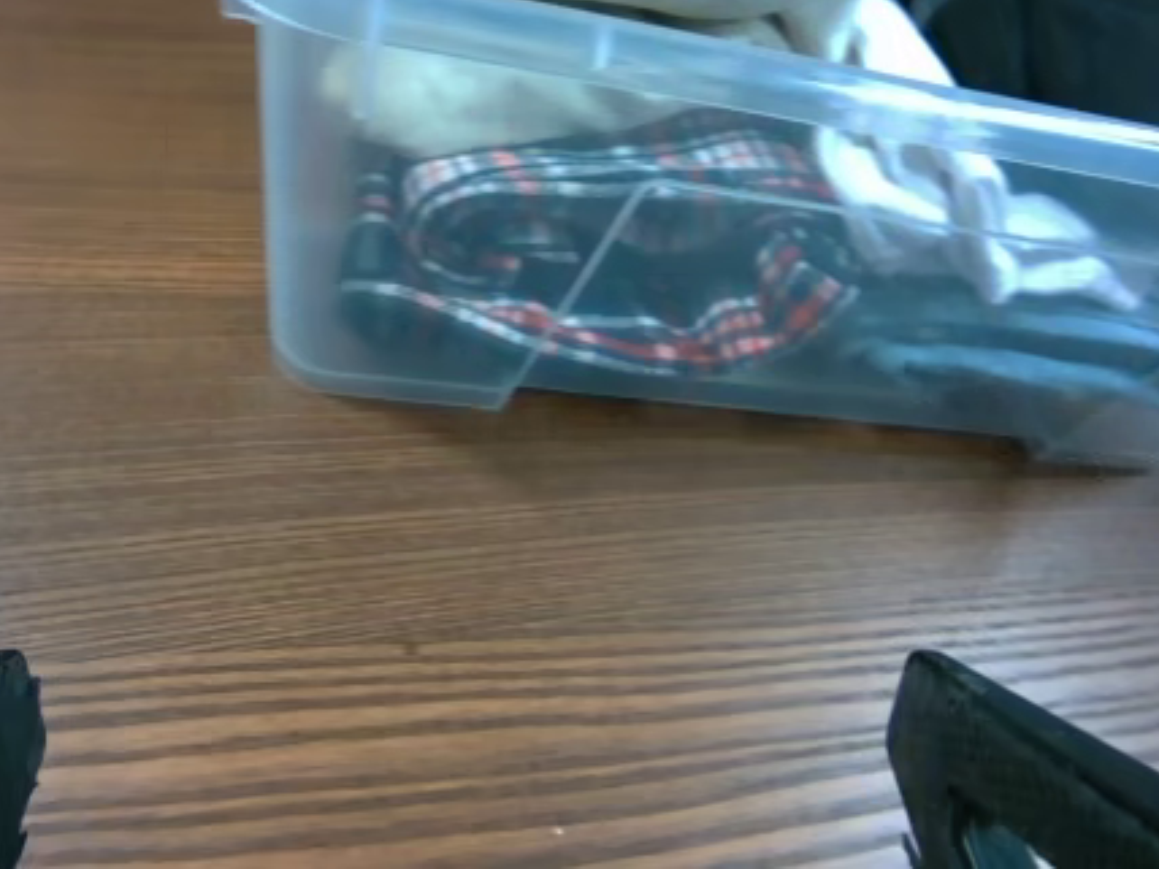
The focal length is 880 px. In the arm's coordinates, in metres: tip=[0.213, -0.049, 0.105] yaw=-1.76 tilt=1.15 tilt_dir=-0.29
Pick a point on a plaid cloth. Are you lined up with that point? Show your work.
Plaid cloth: pixel (721, 282)
Spot straight below the gripper: below the picture
Offset right in the picture ≈ 0.081 m
Offset up in the picture ≈ 0.137 m
Picture right, in the arm's axes = (cos(yaw), sin(yaw)) = (cos(-1.76), sin(-1.76)) = (-0.188, -0.982)
Picture up, in the arm's axes = (-sin(yaw), cos(yaw)) = (0.982, -0.188)
Move = offset right × picture right + offset up × picture up = 0.081 × (-0.188, -0.982) + 0.137 × (0.982, -0.188) = (0.119, -0.105) m
Goal = tip + move = (0.213, -0.049) + (0.119, -0.105) = (0.332, -0.154) m
Length of the move = √(0.119² + (-0.105)²) = 0.159 m
Lined up (within 0.02 m)? 0.159 ≥ 0.02, so no
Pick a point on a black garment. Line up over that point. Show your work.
Black garment: pixel (1135, 41)
Spot straight below the gripper: below the picture
Offset right in the picture ≈ 0.215 m
Offset up in the picture ≈ 0.227 m
Picture right, in the arm's axes = (cos(yaw), sin(yaw)) = (cos(-1.76), sin(-1.76)) = (-0.188, -0.982)
Picture up, in the arm's axes = (-sin(yaw), cos(yaw)) = (0.982, -0.188)
Move = offset right × picture right + offset up × picture up = 0.215 × (-0.188, -0.982) + 0.227 × (0.982, -0.188) = (0.182, -0.254) m
Goal = tip + move = (0.213, -0.049) + (0.182, -0.254) = (0.395, -0.303) m
Length of the move = √(0.182² + (-0.254)²) = 0.312 m
Lined up already (within 0.02 m)? 0.312 ≥ 0.02, so no
